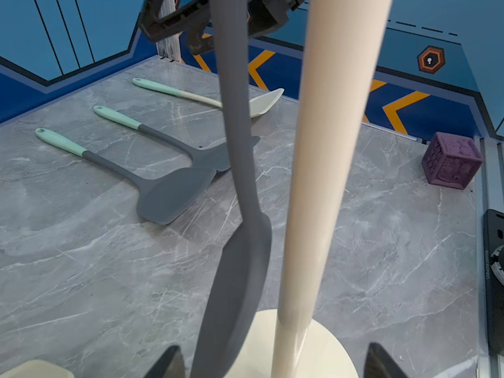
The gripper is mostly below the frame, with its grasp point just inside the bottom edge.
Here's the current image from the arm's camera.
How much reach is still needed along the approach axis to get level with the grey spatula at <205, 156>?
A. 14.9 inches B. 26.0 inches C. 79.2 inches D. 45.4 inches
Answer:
A
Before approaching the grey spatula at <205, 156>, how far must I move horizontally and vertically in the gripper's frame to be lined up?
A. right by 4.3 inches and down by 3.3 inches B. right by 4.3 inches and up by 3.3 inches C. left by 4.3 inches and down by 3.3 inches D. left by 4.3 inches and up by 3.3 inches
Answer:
C
